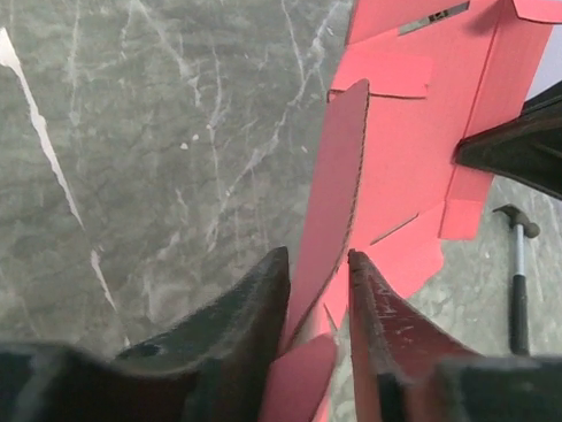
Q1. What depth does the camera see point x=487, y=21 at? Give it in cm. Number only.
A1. 18.3

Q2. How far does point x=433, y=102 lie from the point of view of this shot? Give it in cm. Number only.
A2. 20.8

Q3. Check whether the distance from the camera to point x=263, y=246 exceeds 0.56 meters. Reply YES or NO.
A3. NO

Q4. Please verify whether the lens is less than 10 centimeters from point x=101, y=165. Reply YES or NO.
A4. NO

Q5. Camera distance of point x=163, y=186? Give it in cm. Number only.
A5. 26.7

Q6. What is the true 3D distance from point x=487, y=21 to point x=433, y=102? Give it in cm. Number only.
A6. 3.9

